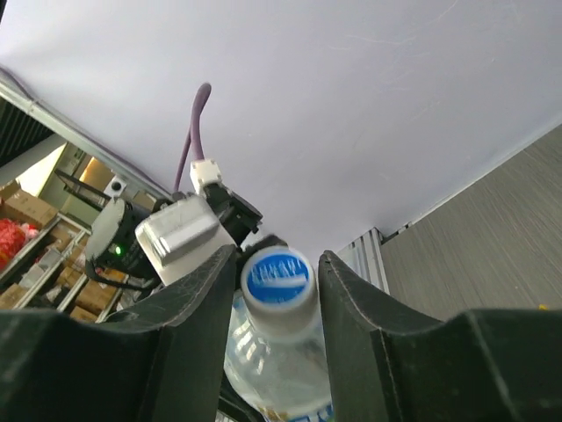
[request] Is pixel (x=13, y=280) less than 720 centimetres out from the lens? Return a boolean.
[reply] true
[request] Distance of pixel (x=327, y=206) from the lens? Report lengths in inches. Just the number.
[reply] 34.9
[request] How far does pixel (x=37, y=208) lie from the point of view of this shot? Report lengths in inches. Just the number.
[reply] 137.5
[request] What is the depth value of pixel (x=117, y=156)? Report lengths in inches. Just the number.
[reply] 33.3
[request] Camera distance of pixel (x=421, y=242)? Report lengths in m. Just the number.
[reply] 0.743
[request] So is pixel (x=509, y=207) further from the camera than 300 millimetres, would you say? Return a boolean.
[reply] true
